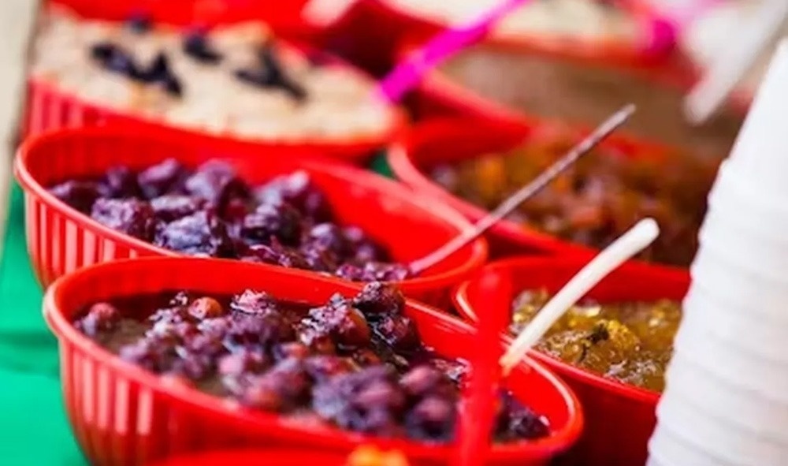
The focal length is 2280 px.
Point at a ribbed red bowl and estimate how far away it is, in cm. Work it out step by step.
Pixel: (254, 163)
Edges: (18, 179), (483, 242)
Apparent size = sqrt((483 - 18)^2 + (242 - 179)^2) = 469 px
Actual size: about 22.3 cm
Depth = focal length * actual size / apparent size = 2280 * 22.3 / 469 = 108.4 cm
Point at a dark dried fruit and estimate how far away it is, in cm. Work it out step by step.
Pixel: (197, 236)
Edges: (157, 233), (232, 240)
Apparent size = sqrt((232 - 157)^2 + (240 - 233)^2) = 75 px
Actual size: about 3.2 cm
Depth = focal length * actual size / apparent size = 2280 * 3.2 / 75 = 97.3 cm
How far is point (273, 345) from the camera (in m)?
0.843
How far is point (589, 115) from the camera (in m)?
1.442
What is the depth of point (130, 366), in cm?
80.6
